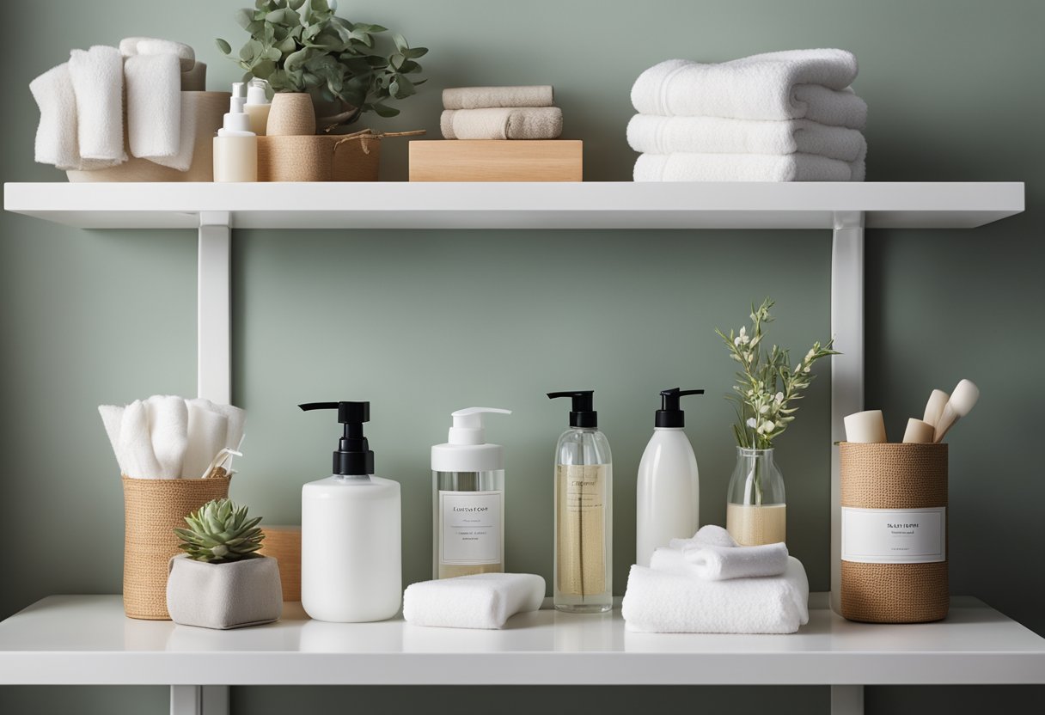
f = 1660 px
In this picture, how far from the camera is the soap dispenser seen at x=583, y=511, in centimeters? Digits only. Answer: 144.1
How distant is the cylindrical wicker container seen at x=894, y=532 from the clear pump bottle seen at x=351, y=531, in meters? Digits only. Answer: 0.451
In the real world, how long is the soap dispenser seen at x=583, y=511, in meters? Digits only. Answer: 0.193
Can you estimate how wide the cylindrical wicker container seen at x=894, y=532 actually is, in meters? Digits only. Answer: 0.085
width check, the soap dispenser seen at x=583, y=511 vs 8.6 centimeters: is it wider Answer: no
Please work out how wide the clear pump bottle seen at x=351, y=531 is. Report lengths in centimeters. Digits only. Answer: 8.3
